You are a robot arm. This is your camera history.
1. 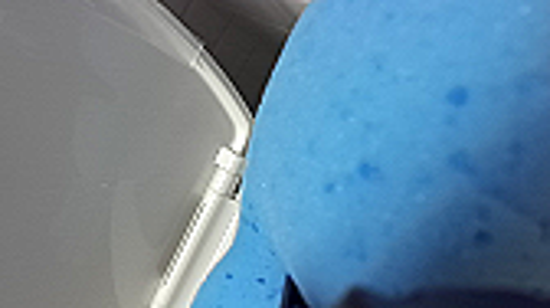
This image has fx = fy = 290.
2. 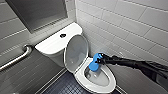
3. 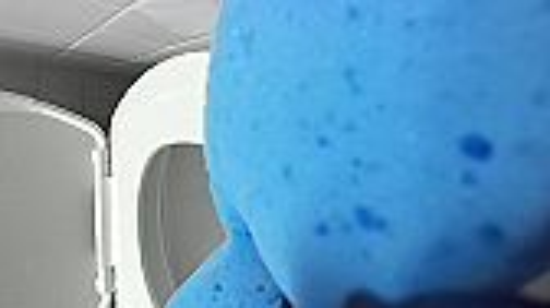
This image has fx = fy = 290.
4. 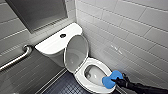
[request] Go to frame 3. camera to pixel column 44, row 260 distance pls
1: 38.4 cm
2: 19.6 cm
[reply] 1
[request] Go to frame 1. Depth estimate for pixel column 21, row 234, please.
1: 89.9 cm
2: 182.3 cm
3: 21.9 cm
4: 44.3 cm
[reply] 3
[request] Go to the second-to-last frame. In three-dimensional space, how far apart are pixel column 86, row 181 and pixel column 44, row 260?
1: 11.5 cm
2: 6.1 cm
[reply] 1
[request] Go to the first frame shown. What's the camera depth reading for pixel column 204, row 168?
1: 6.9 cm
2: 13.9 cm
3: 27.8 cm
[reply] 3
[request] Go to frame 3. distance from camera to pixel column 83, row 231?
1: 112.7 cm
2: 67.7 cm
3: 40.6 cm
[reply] 3
